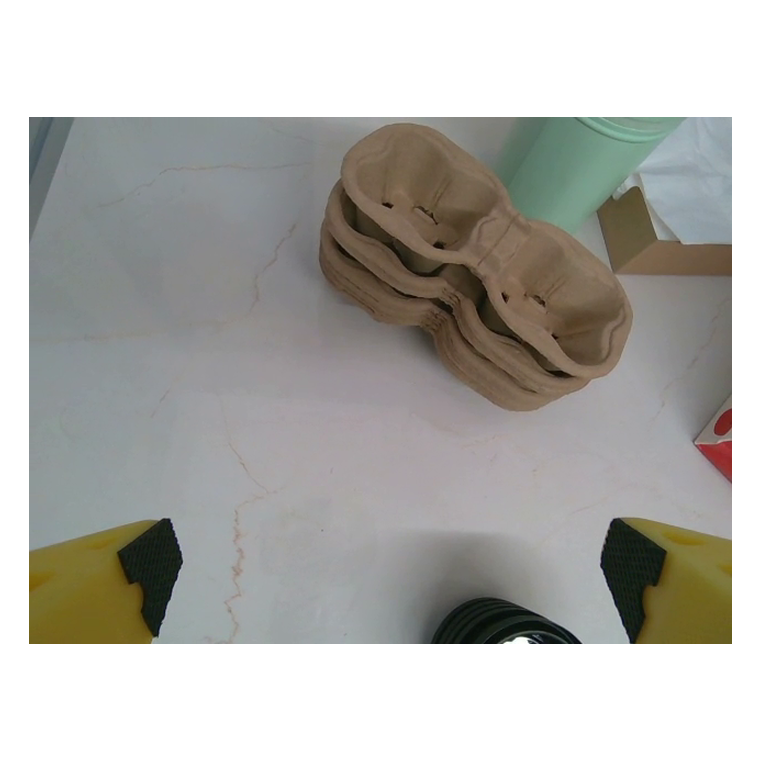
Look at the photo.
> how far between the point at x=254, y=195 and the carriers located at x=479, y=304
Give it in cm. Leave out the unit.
23.8
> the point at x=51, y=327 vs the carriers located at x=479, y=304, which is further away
point at x=51, y=327
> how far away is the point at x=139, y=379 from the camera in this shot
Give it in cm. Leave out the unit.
32.5
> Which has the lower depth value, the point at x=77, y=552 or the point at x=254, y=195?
point at x=77, y=552
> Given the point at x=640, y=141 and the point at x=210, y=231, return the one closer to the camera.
point at x=640, y=141
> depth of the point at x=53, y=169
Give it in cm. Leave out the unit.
37.1
